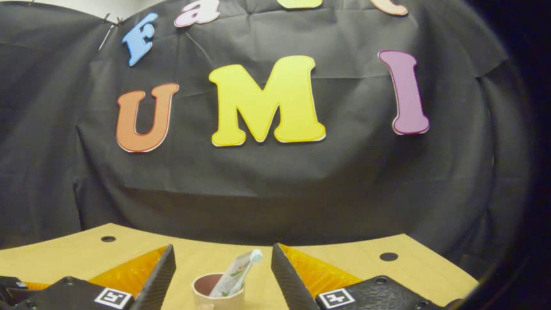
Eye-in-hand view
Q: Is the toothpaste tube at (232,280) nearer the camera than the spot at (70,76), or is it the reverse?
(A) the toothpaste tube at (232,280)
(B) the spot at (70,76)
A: A
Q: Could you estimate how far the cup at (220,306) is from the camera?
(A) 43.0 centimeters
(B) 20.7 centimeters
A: B
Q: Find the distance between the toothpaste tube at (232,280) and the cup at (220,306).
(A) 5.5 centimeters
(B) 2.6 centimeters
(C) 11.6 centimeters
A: A
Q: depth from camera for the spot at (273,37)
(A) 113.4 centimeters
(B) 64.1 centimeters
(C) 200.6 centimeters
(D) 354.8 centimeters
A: B
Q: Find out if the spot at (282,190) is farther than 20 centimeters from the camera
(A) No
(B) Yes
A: B
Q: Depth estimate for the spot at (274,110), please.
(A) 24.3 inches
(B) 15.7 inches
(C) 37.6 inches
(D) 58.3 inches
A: A
